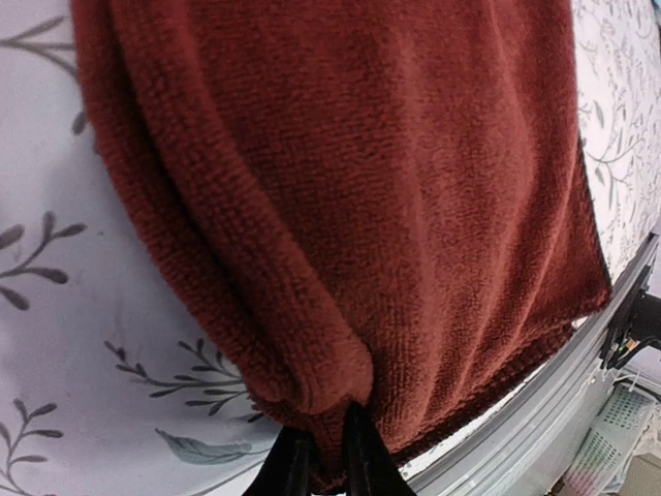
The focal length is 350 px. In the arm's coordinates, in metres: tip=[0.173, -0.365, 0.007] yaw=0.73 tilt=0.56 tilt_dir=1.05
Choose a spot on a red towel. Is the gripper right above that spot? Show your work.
Red towel: at (349, 178)
Spot straight below the gripper: (328, 421)
Gap right in the image ≈ 0.003 m
Gap up in the image ≈ 0.068 m
Image right, in the arm's axes = (cos(yaw), sin(yaw)) = (cos(0.73), sin(0.73)) = (0.745, 0.667)
Image up, in the arm's axes = (-sin(yaw), cos(yaw)) = (-0.667, 0.745)
Move = gap right × image right + gap up × image up = 0.003 × (0.745, 0.667) + 0.068 × (-0.667, 0.745) = (-0.043, 0.053) m
Target = tip + move = (0.173, -0.365) + (-0.043, 0.053) = (0.130, -0.312) m
Distance to move = √((-0.043)² + 0.053²) = 0.068 m
Lined up (within 0.02 m)? 0.068 ≥ 0.02, so no
